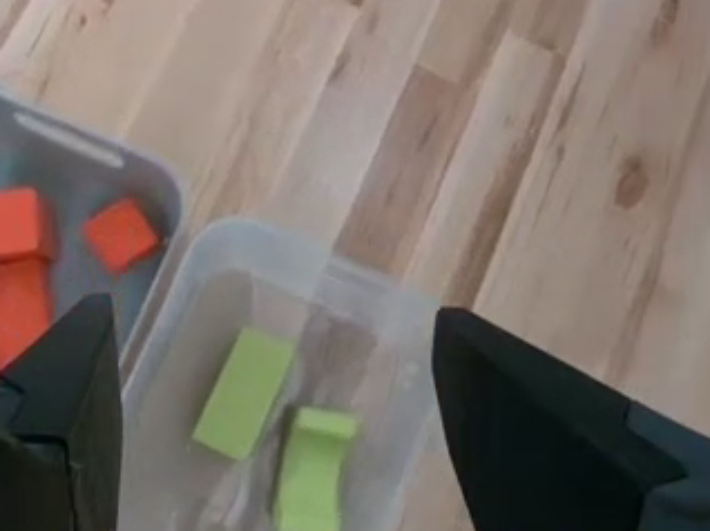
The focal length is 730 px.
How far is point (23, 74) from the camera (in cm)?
41.8
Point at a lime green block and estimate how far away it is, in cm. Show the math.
Location: (257, 364)
Edges: (217, 451), (273, 337)
Size in the image = sqrt((273 - 217)^2 + (451 - 337)^2) = 127 px
Real size ≈ 6.4 cm
Distance = focal length * real size / size in the image = 730 * 6.4 / 127 = 36.8 cm
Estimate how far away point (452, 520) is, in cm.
39.4
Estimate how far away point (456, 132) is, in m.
0.44
